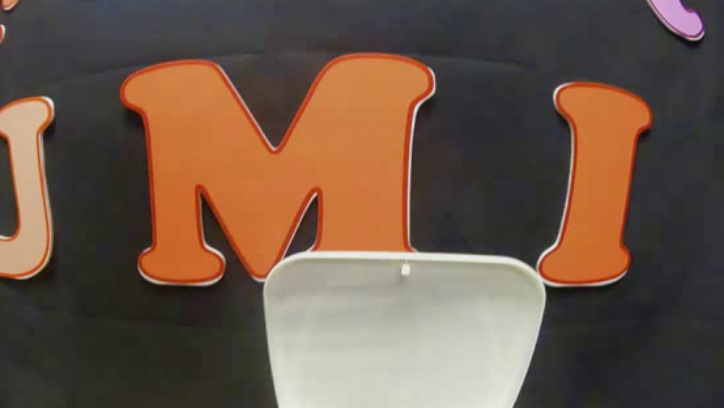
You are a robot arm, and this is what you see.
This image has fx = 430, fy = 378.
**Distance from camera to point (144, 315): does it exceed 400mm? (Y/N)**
Y.

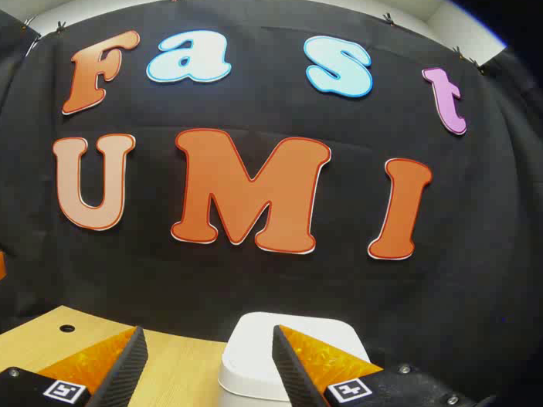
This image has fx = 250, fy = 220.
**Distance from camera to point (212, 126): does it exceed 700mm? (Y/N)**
N.

